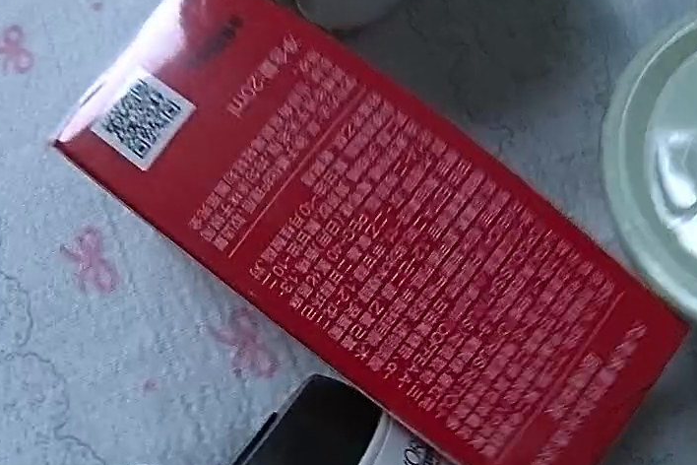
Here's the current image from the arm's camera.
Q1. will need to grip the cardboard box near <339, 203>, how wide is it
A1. 3.8 centimeters

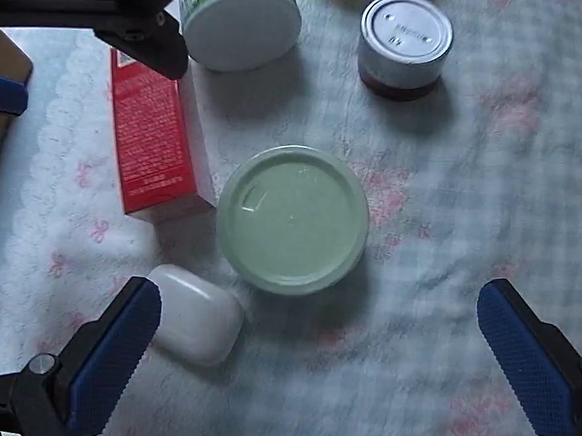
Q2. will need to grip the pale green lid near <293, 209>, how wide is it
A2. 6.6 centimeters

